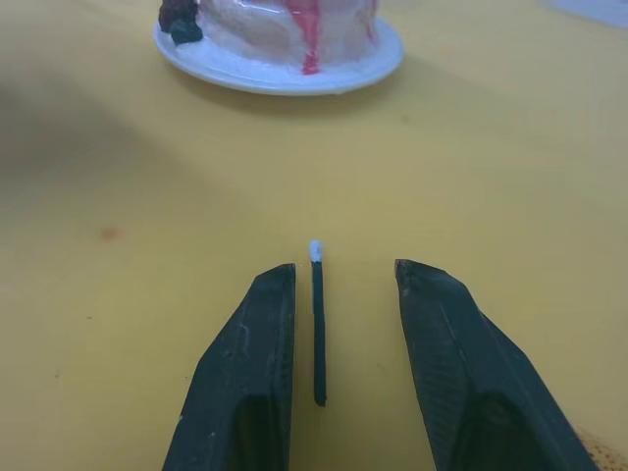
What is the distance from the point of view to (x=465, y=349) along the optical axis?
2.51 inches

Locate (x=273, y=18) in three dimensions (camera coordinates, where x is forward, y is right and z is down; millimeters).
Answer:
(153, -16, -86)

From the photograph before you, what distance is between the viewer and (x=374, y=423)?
8.2cm

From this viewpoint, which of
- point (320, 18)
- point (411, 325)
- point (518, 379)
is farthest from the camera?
point (320, 18)

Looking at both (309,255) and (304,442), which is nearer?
(304,442)

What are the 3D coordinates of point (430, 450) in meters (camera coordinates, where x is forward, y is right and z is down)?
(0.077, 0.024, 0.044)

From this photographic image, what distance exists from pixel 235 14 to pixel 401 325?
0.140m

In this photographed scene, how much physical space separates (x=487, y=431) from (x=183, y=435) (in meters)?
0.047

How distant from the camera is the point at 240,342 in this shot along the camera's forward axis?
0.222 feet

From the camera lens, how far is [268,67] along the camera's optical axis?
16.4 cm

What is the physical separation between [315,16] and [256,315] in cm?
13.1

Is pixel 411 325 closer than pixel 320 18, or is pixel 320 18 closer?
pixel 411 325

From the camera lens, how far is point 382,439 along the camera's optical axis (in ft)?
0.260

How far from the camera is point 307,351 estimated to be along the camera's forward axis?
0.304 feet

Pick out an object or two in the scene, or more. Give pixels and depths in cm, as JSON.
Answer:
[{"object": "match", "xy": [318, 323], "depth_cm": 9.7}]

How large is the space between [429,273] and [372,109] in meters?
0.113

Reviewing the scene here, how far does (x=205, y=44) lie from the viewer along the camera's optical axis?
0.563 feet

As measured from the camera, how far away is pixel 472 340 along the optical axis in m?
0.065
